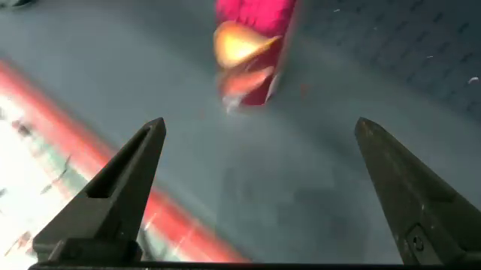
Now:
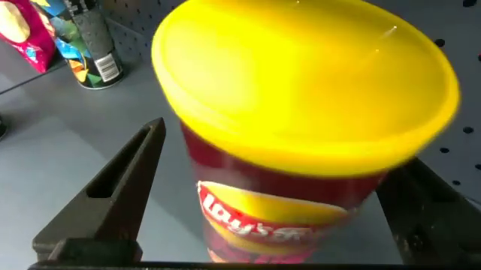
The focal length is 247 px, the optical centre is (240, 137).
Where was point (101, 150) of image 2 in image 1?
[122, 18]
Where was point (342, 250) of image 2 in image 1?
[315, 85]
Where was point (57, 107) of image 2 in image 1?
out of view
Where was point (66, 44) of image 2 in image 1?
out of view
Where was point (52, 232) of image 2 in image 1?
on the gripper
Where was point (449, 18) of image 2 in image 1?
out of view
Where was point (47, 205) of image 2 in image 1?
[87, 52]
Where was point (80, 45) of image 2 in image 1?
out of view
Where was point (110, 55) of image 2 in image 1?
out of view
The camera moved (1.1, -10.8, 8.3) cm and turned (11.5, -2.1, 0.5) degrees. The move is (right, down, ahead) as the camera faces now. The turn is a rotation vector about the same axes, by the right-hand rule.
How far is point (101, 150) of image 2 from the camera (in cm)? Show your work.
Match in image 1: (122, 18)
Lens distortion: small
With the camera's turn undone = (122, 18) rotated by (-11.5, 2.1, -0.5) degrees = (140, 77)
Disparity in y = 77 - 150 = -73 px
Pixels from centre = 77 - 137 = -60 px
Depth = (focal length * move down - pixels from centre * move ahead) / disparity = (247 * (-10.8) - (-60) * 8.3) / (-73) = (-2667.6 - (-498)) / (-73) = -2169.6 / (-73) = 29.7 cm
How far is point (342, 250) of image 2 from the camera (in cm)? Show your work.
Match in image 1: (315, 85)
Lens distortion: small
With the camera's turn undone = (315, 85) rotated by (-11.5, 2.1, -0.5) degrees = (323, 134)
Disparity in y = 134 - 250 = -116 px
Pixels from centre = 134 - 137 = -3 px
Depth = (focal length * move down - pixels from centre * move ahead) / disparity = (247 * (-10.8) - (-3) * 8.3) / (-116) = (-2667.6 - (-24.9)) / (-116) = -2642.7 / (-116) = 22.8 cm
